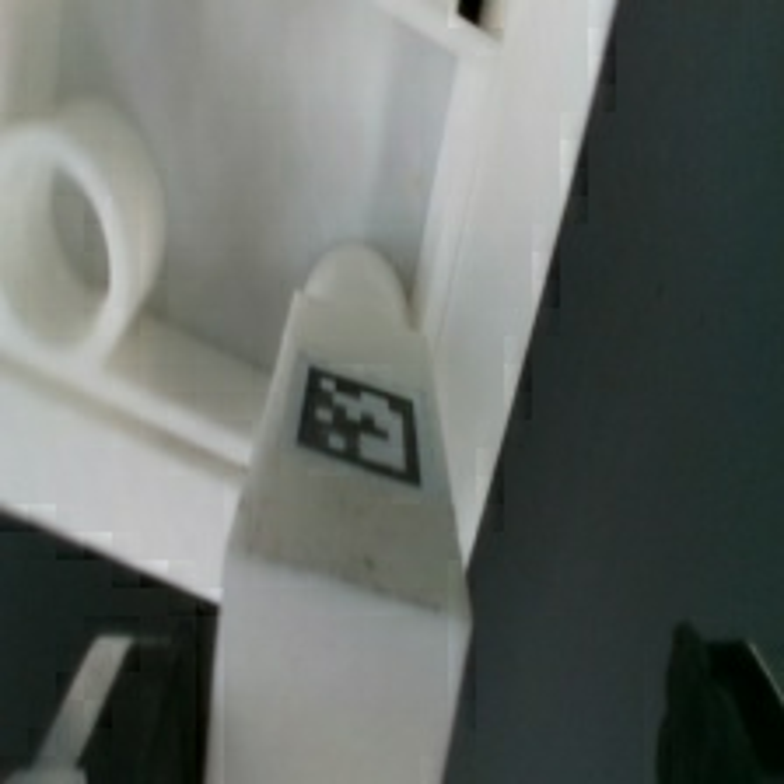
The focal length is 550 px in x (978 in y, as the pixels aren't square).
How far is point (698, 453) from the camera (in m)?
0.17
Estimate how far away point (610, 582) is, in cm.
18.2
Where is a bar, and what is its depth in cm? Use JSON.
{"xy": [351, 456], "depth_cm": 8.7}
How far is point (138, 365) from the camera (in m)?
0.14
